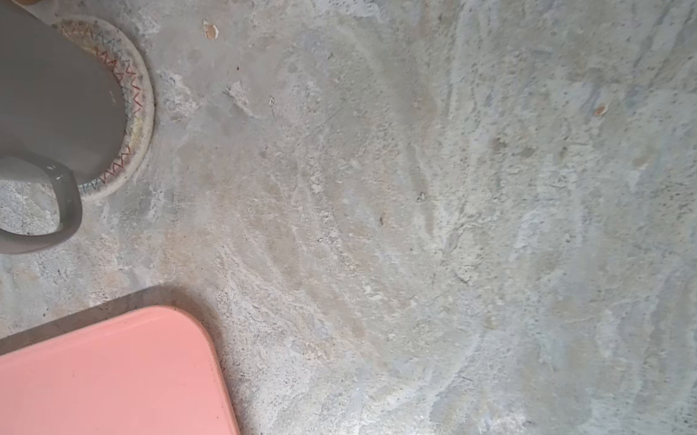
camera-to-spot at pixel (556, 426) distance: 9 in
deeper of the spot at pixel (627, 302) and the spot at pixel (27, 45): The spot at pixel (627, 302)
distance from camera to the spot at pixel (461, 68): 9 in
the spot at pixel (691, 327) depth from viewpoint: 9 in
